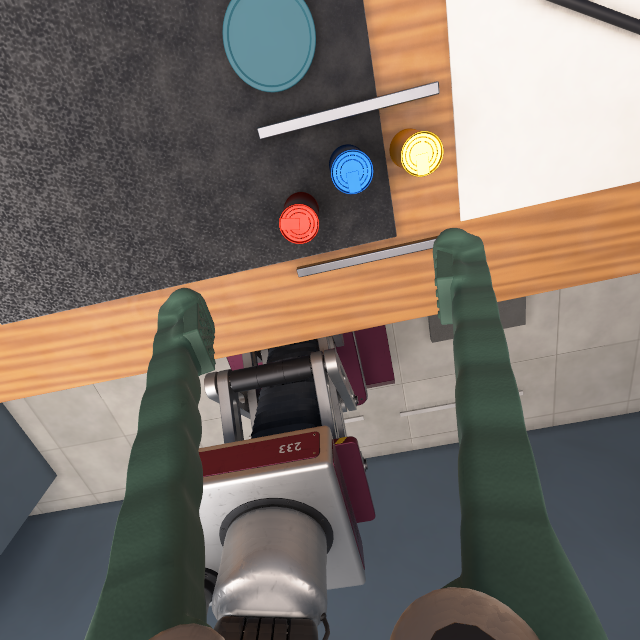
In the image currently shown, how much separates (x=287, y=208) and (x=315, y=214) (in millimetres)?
33

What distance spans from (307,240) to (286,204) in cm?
5.6

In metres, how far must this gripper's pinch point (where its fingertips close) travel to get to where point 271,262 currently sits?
0.416

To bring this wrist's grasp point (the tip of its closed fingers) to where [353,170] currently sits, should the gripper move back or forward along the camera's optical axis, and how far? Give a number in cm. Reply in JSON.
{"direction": "forward", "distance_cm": 27.6}

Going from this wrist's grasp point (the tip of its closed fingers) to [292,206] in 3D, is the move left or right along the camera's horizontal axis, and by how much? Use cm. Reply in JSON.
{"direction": "left", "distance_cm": 3.2}

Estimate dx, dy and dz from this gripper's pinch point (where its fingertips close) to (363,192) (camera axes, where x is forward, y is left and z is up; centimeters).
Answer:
(36.0, -5.9, 15.5)

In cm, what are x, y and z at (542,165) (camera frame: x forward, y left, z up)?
(52.4, -29.2, 20.3)

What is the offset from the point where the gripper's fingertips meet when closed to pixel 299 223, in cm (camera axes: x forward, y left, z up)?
(30.1, 2.4, 9.9)

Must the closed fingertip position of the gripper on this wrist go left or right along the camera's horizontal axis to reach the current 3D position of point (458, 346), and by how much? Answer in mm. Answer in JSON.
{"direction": "right", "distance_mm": 35}

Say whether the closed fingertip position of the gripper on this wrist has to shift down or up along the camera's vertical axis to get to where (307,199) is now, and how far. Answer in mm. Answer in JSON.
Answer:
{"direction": "up", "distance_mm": 135}

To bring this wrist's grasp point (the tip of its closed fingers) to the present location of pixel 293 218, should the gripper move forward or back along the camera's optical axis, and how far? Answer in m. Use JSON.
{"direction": "forward", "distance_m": 0.298}

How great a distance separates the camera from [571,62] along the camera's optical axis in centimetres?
47.2

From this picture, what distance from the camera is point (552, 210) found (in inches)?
21.82

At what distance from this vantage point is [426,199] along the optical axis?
1.791 feet

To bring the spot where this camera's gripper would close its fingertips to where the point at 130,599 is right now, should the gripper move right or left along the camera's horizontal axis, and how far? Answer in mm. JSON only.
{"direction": "left", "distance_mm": 28}

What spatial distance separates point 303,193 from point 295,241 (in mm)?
83

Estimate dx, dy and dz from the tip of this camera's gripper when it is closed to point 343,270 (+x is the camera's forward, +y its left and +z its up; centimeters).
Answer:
(42.0, -3.5, 5.8)

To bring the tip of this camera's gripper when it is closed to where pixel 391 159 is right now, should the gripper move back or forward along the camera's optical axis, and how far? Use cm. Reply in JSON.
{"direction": "forward", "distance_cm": 34.9}

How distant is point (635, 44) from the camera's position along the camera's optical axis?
1.522 feet

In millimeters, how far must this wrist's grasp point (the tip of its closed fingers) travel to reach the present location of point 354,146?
385
